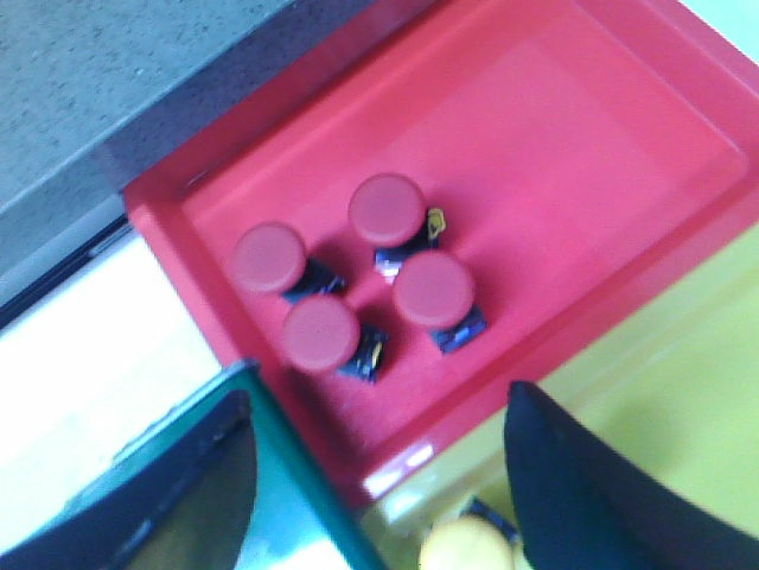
Measured along the approach axis, the fingertips are short of the yellow tray at pixel (664,380) by 16.7 centimetres.
The horizontal offset in the image from the tool tip to the yellow tray at pixel (664,380) is 14.4 centimetres to the right.
Getting the TCP in line with the red tray at pixel (569,156) takes 10.8 centimetres to the right and 1.4 centimetres up.
Only counting the approach direction, the red tray at pixel (569,156) is forward of the fingertip plane by 24.6 centimetres.
